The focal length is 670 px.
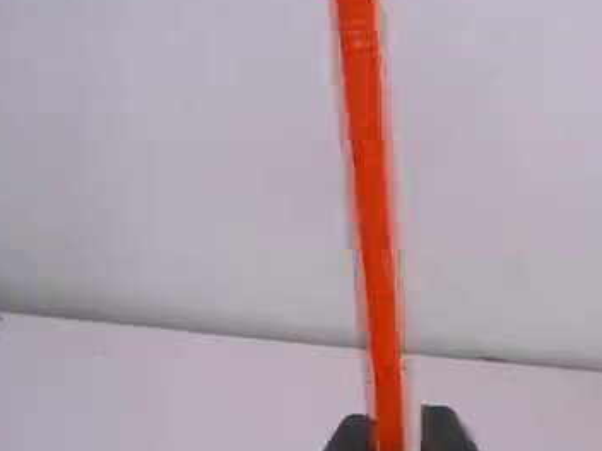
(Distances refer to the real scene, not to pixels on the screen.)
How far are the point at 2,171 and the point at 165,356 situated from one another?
19.2 centimetres

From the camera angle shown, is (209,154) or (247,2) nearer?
(247,2)

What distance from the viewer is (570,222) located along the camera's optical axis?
0.688 m

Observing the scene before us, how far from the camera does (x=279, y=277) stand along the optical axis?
61.9 centimetres

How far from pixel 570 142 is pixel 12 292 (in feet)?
1.646

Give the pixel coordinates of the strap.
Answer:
(361, 127)

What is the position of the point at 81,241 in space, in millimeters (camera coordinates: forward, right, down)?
(543, -166, 12)

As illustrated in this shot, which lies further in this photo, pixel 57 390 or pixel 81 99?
pixel 57 390

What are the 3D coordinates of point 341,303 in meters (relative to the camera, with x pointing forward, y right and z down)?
(0.662, 0.041, 0.076)

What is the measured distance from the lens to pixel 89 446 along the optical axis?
48.3cm

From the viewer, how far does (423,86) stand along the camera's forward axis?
537mm

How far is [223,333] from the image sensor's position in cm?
64.3

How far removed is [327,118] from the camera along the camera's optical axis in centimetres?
53.1

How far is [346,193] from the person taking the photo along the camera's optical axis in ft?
1.906

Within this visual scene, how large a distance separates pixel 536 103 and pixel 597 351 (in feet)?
1.431

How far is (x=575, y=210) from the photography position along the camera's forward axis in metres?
0.678

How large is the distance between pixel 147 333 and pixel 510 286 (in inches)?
15.08

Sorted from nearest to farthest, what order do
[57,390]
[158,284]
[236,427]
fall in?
1. [57,390]
2. [236,427]
3. [158,284]
